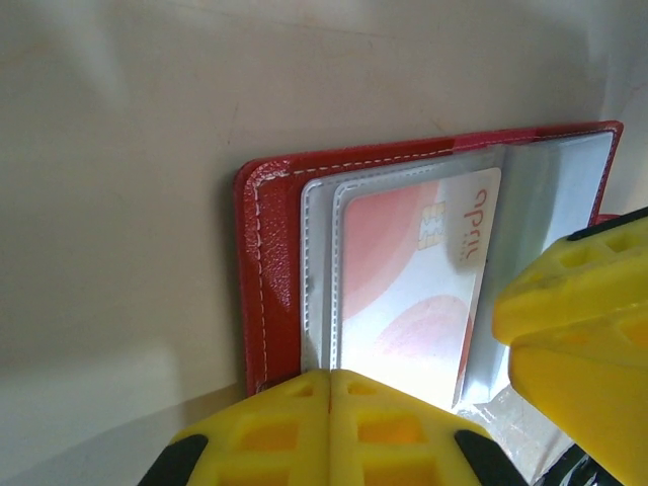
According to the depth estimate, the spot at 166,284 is 7cm from the camera.
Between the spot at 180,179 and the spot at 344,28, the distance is 4cm.
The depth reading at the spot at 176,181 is 7cm.
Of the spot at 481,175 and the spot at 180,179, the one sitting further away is the spot at 481,175.
